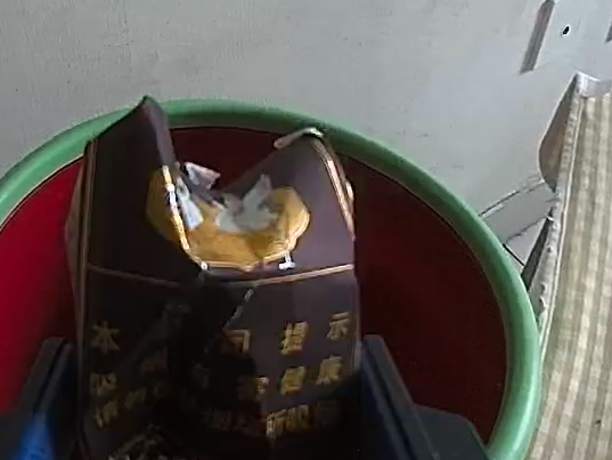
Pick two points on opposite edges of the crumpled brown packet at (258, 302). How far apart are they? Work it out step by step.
True size ≈ 4.1 cm
Edge pixels: (74, 311), (359, 298)
Size in the image = √((359 − 74)² + (311 − 298)²) = 285 px
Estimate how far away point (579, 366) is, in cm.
27.3
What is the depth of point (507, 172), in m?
0.804
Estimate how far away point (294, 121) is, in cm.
34.4
